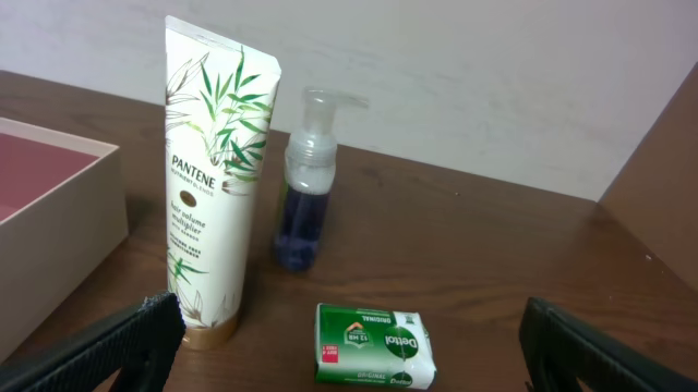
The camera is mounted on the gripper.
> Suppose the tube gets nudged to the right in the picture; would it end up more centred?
yes
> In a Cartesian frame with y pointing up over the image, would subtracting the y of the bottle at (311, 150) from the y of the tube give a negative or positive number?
positive
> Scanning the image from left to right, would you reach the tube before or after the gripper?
before
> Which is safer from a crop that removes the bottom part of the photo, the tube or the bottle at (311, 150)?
the tube
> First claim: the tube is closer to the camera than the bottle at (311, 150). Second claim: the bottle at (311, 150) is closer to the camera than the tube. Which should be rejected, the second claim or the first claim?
the second claim
